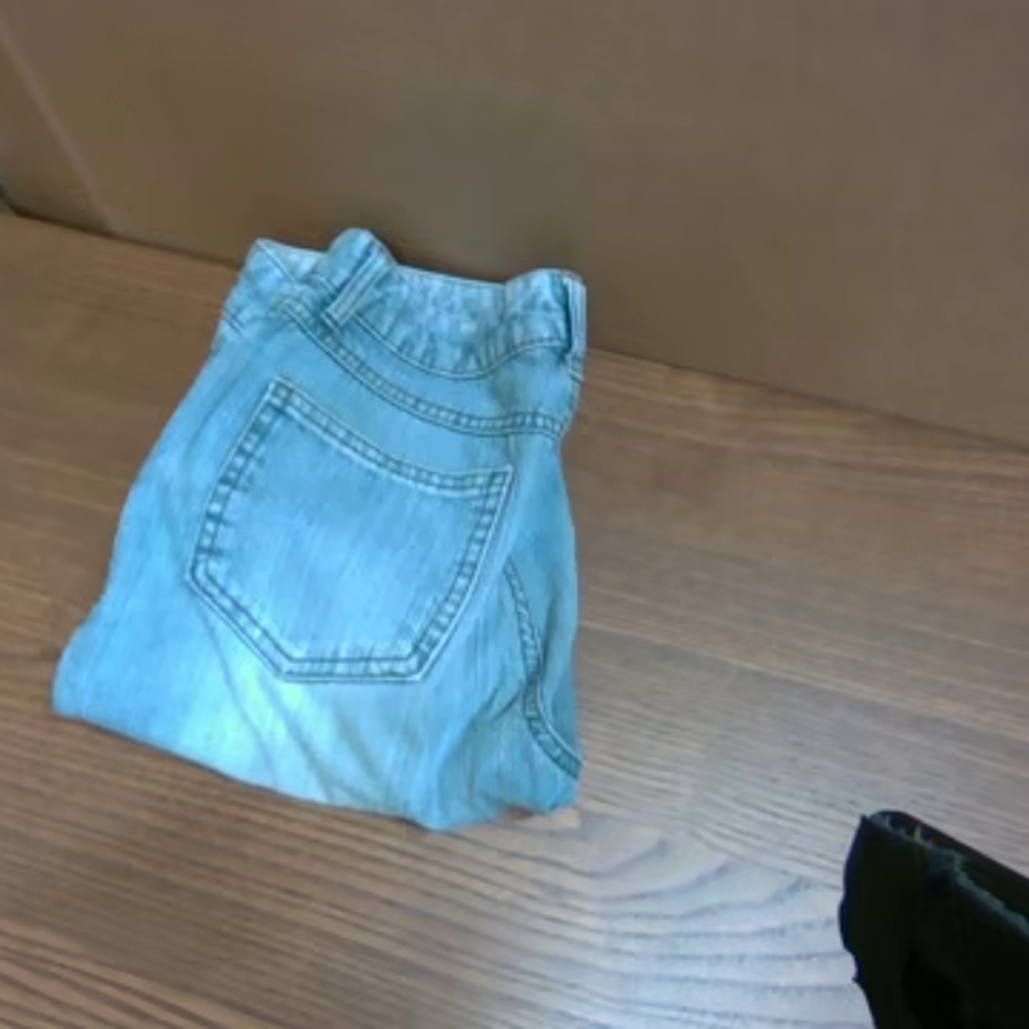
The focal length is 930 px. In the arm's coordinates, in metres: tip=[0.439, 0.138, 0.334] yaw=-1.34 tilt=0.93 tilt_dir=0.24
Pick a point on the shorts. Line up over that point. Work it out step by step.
Shorts: pixel (321, 644)
Going straight down, the gripper lands at: (414, 960)
Offset right in the picture ≈ -0.041 m
Offset up in the picture ≈ 0.124 m
Picture right, in the arm's axes = (cos(yaw), sin(yaw)) = (cos(-1.34), sin(-1.34)) = (0.229, -0.973)
Picture up, in the arm's axes = (-sin(yaw), cos(yaw)) = (0.973, 0.229)
Move = offset right × picture right + offset up × picture up = -0.041 × (0.229, -0.973) + 0.124 × (0.973, 0.229) = (0.111, 0.068) m
Goal = tip + move = (0.439, 0.138) + (0.111, 0.068) = (0.550, 0.206) m
Distance to move = √(0.111² + 0.068²) = 0.130 m
Lined up to begin with (within 0.02 m)? 0.130 ≥ 0.02, so no
